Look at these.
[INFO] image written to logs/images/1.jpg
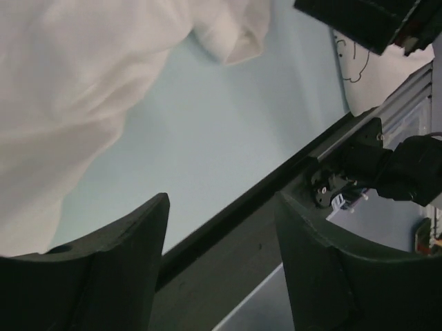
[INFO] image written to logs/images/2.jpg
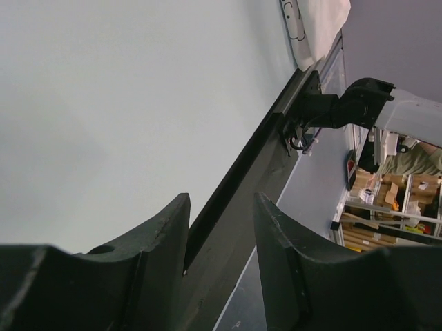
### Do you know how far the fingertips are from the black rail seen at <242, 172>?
25.8 cm.

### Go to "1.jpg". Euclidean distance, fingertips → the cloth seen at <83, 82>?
16.8 cm.

